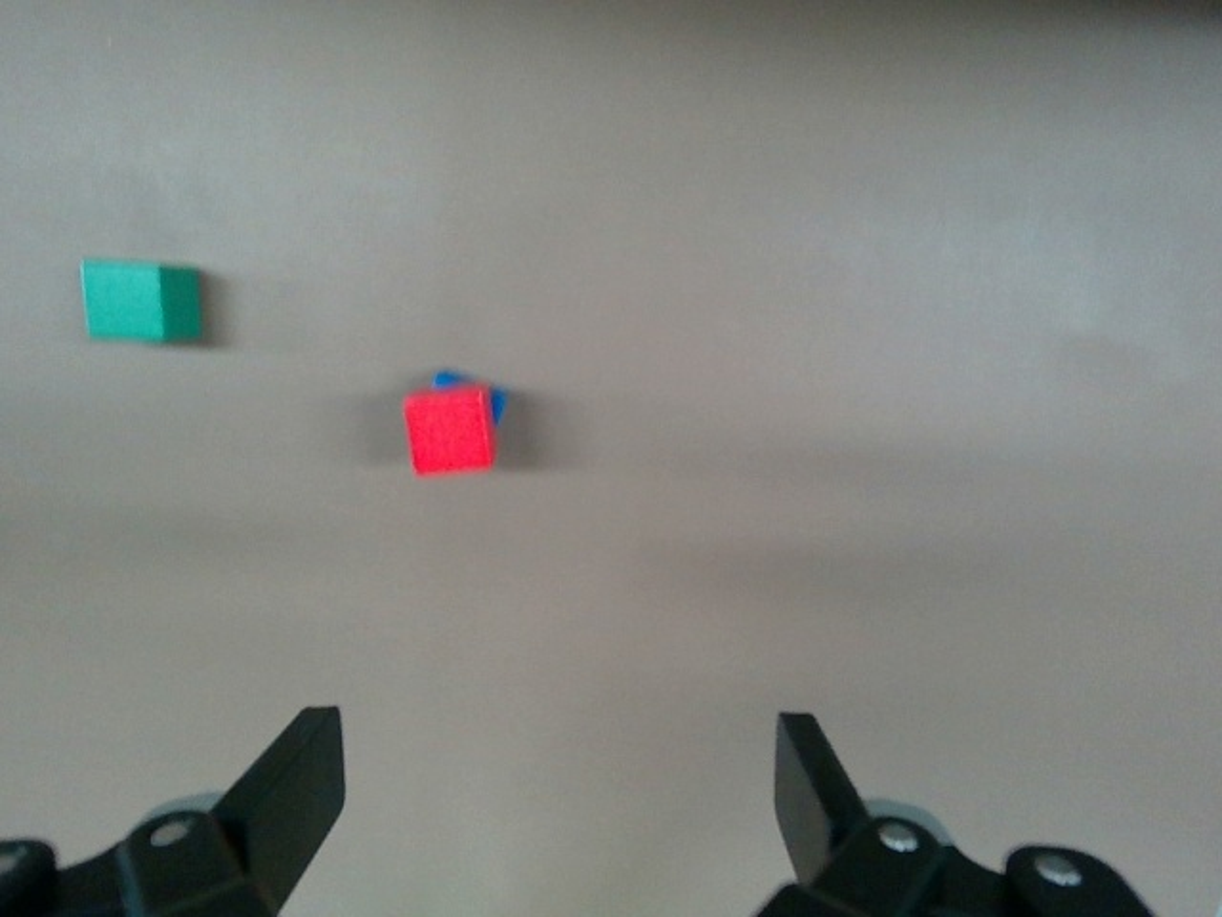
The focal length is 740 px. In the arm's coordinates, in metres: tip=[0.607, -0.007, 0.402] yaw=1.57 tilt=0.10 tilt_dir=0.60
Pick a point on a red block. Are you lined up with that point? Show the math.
Red block: pixel (451, 438)
Going straight down, the gripper lands at: (567, 436)
Error right in the picture ~ -0.072 m
Error up in the picture ~ 0.015 m
Picture right, in the arm's axes = (cos(yaw), sin(yaw)) = (cos(1.57), sin(1.57)) = (0.001, 1.000)
Picture up, in the arm's axes = (-sin(yaw), cos(yaw)) = (-1.000, 0.001)
Move = error right * picture right + error up * picture up = -0.072 * (0.001, 1.000) + 0.015 * (-1.000, 0.001) = (-0.015, -0.072) m
New position = tip + move = (0.607, -0.007) + (-0.015, -0.072) = (0.592, -0.079) m
Length of the move = sqrt((-0.015)**2 + (-0.072)**2) = 0.074 m
Lined up (within 0.02 m)? 0.074 >= 0.02, so no
